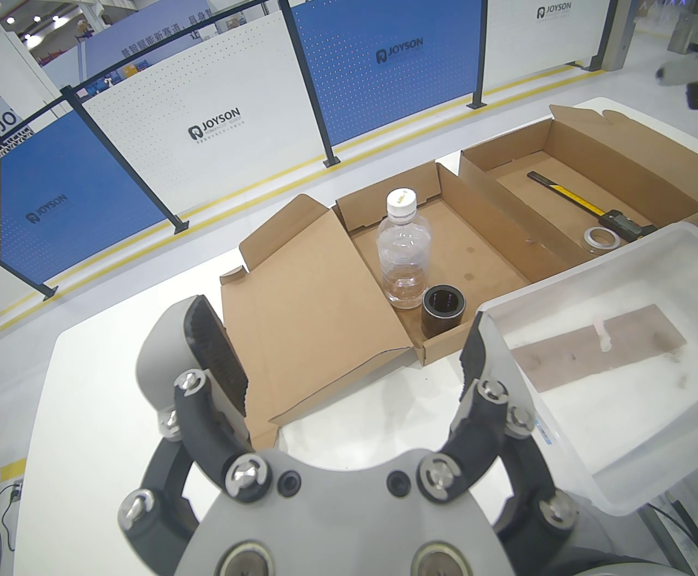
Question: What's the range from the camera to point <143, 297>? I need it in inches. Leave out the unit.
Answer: 22.5

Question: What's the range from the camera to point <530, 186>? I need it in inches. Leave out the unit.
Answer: 19.1

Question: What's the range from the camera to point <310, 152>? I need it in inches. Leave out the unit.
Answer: 87.8

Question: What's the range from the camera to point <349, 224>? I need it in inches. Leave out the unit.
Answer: 19.7

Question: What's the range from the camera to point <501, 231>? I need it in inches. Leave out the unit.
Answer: 15.5

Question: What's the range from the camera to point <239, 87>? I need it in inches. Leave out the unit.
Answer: 68.7

